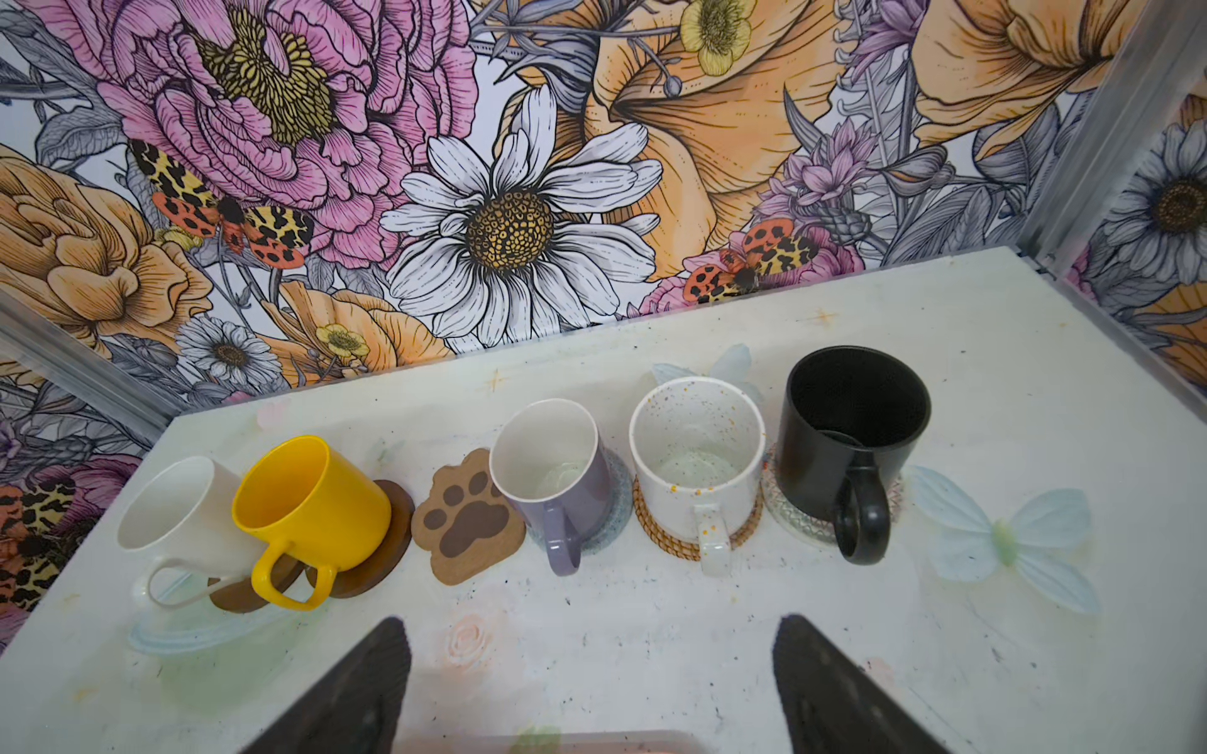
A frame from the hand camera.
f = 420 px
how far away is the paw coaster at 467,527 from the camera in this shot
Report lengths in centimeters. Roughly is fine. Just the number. 40
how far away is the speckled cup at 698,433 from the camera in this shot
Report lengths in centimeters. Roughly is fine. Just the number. 36
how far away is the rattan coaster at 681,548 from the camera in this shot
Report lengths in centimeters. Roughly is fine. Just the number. 34
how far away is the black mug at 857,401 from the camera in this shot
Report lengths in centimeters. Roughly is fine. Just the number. 31
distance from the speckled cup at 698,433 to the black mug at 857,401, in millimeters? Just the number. 118
